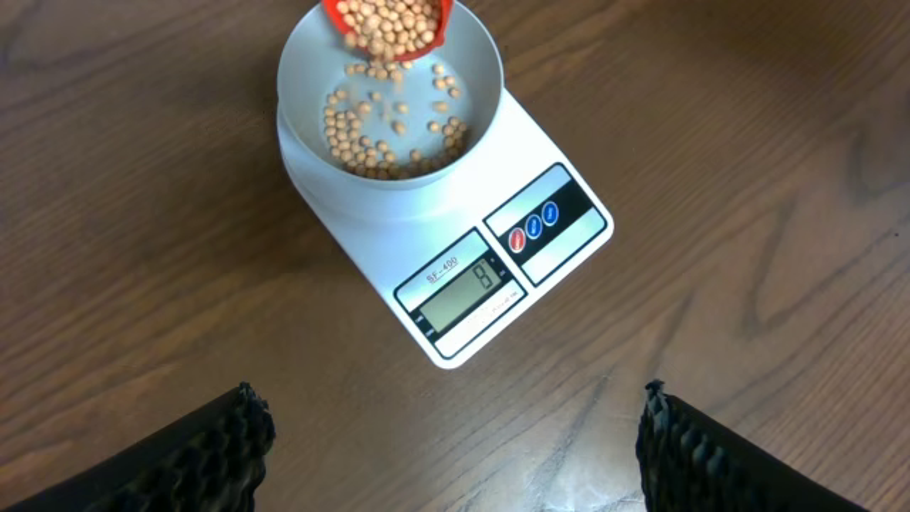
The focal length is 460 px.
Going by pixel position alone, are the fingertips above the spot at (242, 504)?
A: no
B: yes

B

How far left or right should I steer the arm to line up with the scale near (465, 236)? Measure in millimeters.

5 mm to the right.

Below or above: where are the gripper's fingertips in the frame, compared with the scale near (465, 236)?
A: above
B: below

B

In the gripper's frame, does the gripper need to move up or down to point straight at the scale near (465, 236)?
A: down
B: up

A

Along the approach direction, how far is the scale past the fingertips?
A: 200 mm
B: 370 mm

A

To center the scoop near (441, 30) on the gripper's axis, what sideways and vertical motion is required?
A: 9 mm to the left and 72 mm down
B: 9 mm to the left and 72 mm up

B

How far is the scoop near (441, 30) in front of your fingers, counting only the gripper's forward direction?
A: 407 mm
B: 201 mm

B

